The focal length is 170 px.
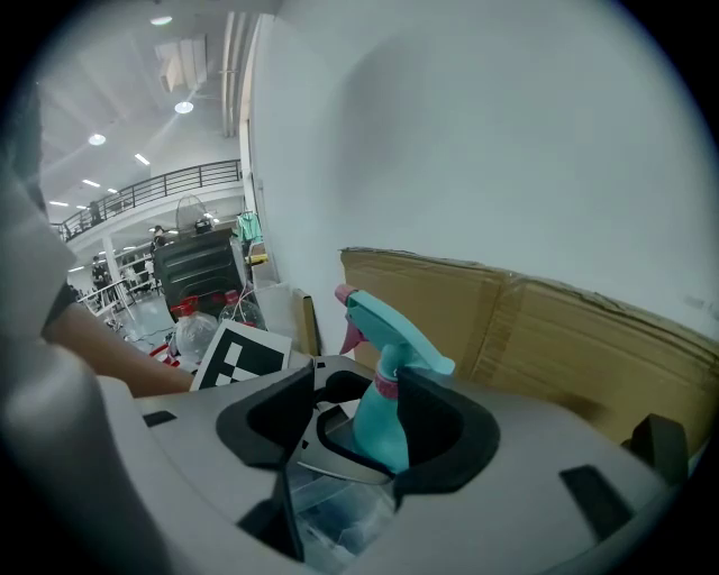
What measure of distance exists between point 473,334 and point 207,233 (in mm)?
1239

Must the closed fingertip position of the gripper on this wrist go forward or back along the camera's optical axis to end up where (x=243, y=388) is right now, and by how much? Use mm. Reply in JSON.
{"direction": "back", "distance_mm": 49}

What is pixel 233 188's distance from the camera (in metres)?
4.646

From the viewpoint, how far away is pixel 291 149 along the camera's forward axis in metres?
0.505

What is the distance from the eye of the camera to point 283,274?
4.260 ft

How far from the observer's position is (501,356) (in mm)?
139

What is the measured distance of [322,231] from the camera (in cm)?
46.3

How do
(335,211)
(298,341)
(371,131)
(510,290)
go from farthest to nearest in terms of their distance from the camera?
1. (298,341)
2. (335,211)
3. (371,131)
4. (510,290)

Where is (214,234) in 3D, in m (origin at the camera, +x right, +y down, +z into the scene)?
(-0.849, -0.292, 0.804)

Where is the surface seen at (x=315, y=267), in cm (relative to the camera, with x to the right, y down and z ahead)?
(-15.2, -5.6, 59.8)

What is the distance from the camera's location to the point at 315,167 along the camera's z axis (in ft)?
1.314

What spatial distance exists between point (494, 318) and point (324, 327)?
0.675m

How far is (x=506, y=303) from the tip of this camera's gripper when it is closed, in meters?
0.154

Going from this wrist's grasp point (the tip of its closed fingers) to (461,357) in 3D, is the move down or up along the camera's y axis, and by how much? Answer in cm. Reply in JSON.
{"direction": "down", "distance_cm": 4.1}

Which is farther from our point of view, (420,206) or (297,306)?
(297,306)

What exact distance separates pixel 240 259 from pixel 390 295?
1078mm

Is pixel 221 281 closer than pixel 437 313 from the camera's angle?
No

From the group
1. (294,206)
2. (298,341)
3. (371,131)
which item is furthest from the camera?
(298,341)

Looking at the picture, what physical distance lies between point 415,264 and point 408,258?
0.50 inches

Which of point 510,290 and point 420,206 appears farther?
point 420,206

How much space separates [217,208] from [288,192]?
21.812ft

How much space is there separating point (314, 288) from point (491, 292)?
0.625m

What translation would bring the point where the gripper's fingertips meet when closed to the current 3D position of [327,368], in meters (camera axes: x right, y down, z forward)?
(-0.028, 0.049, 0.081)

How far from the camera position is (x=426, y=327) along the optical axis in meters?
0.224

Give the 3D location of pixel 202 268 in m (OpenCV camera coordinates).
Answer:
(-0.922, -0.086, 0.799)

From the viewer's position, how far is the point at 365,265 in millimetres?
313

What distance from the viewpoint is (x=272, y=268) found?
176.2cm
